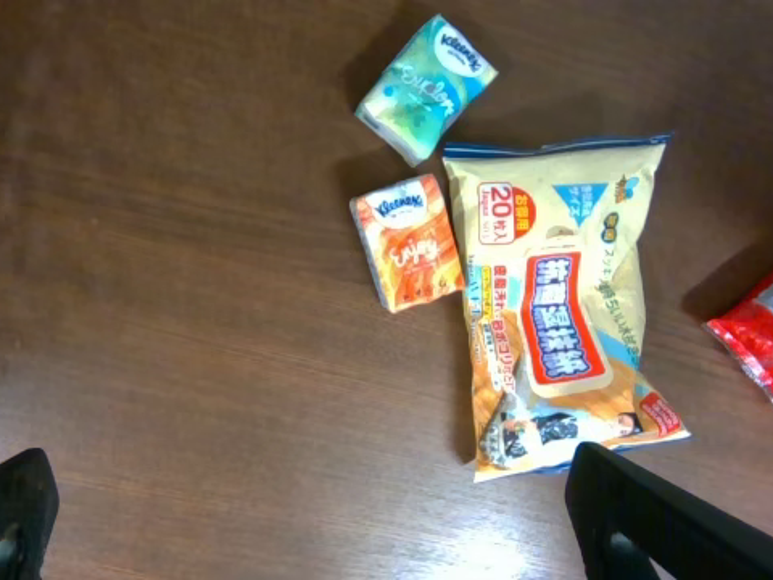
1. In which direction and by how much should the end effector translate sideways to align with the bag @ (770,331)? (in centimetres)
30.7 centimetres to the right
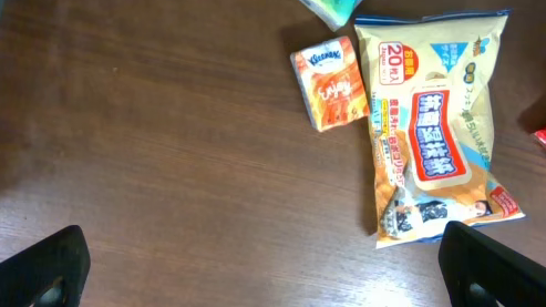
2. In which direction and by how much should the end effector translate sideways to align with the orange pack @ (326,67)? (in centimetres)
5.1 centimetres to the right
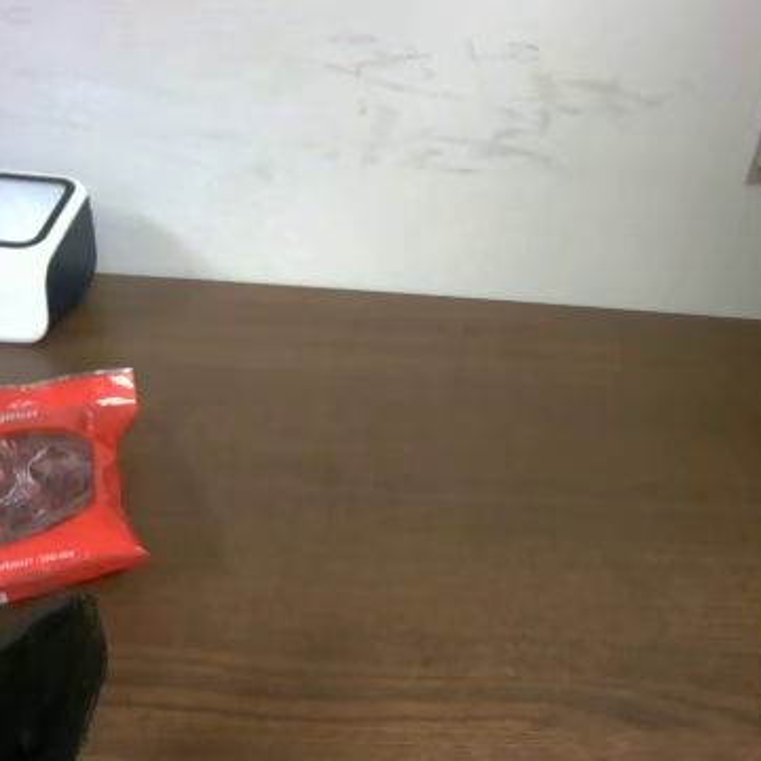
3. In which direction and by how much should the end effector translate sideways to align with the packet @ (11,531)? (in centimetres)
18.0 centimetres to the left
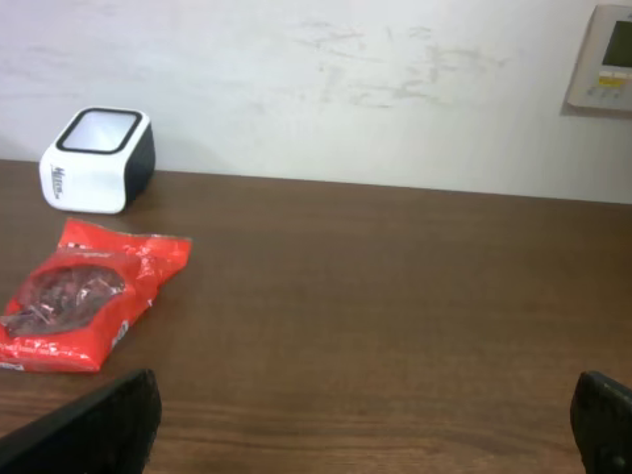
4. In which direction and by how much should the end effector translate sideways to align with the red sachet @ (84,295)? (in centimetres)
20.8 centimetres to the left
